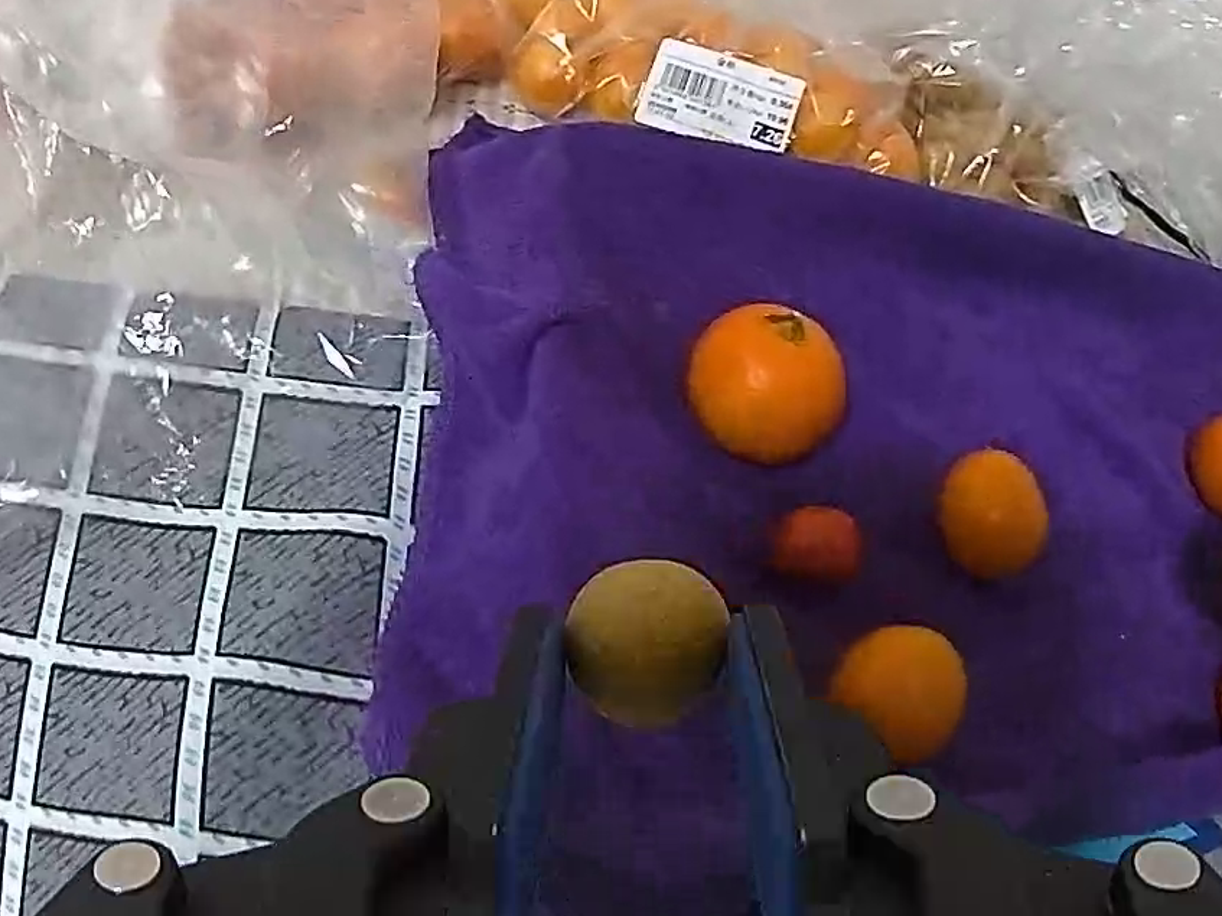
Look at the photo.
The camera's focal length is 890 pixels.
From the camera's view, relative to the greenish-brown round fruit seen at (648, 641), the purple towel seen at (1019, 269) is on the right.
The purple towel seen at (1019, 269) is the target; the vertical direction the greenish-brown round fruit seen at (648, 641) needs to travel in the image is up.
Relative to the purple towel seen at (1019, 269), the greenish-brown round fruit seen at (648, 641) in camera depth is closer.
